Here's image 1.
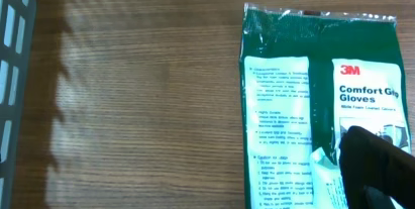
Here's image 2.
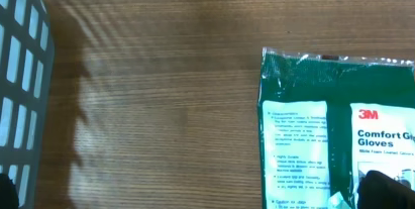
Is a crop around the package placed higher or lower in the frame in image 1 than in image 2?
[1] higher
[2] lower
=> 1
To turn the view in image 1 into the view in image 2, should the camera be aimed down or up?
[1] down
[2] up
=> 2
